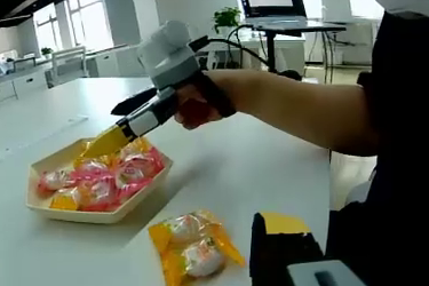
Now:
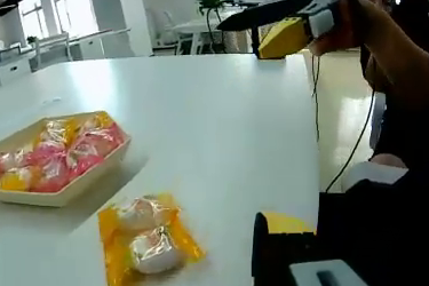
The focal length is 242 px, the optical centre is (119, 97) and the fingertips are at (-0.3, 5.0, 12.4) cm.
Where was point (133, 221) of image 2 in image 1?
[184, 234]
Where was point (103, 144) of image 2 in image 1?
[147, 167]
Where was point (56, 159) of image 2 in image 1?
[105, 181]
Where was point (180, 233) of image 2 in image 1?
[223, 243]
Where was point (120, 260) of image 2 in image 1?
[176, 267]
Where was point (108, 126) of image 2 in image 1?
[148, 150]
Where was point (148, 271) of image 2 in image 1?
[199, 274]
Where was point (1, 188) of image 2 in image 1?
[52, 206]
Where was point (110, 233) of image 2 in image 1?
[165, 245]
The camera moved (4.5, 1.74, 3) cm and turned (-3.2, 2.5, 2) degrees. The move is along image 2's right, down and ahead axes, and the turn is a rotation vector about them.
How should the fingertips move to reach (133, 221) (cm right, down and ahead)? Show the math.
Match in image 1: (184, 234)
Lens distortion: too large to triangulate
Depth by eye ≈ 17.3 cm
Right of the camera ≈ 1.1 cm
Down from the camera ≈ 9.8 cm
Offset = (right, down, depth) - fingertips = (1.1, 9.8, 17.3) - (-0.3, 5.0, 12.4) = (1.4, 4.8, 4.9) cm
Would the fingertips close on that exact spot? no
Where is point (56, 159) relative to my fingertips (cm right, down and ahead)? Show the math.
Match in image 1: (105, 181)
Lens distortion: too large to triangulate
Depth by eye ≈ 26.6 cm
Right of the camera ≈ -7.2 cm
Down from the camera ≈ 7.2 cm
Offset = (right, down, depth) - fingertips = (-7.2, 7.2, 26.6) - (-0.3, 5.0, 12.4) = (-6.9, 2.2, 14.2) cm
Would the fingertips close on that exact spot? no
